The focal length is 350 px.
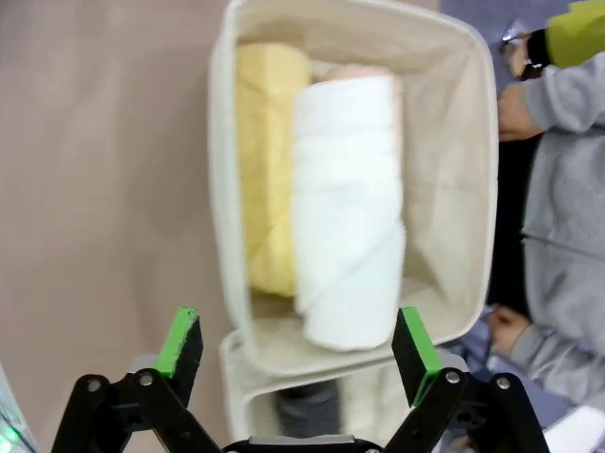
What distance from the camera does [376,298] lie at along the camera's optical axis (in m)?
0.257

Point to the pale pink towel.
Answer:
[365, 72]

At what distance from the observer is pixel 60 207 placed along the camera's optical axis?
297mm

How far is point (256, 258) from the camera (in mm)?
294

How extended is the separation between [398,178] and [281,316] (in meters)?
0.166

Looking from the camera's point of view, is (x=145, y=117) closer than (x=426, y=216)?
Yes

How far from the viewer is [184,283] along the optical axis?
0.346 metres

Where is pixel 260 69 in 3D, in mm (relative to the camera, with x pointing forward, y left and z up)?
(261, 34, 128)

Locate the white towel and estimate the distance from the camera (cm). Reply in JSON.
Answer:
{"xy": [345, 227], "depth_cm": 24.6}

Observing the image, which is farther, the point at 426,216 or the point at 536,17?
the point at 536,17

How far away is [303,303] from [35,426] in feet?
1.397

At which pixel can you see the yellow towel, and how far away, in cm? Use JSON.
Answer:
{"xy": [266, 169], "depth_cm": 28.0}

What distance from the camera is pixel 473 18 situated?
116.6cm

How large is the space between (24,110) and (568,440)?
59.16 inches

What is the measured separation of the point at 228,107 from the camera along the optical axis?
20.2 cm

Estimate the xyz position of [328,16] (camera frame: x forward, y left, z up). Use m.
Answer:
(0.236, -0.020, 0.163)

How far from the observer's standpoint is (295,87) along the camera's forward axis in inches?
10.67

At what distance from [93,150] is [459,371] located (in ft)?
1.148

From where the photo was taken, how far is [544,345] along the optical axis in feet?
1.431

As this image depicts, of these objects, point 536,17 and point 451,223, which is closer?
point 451,223
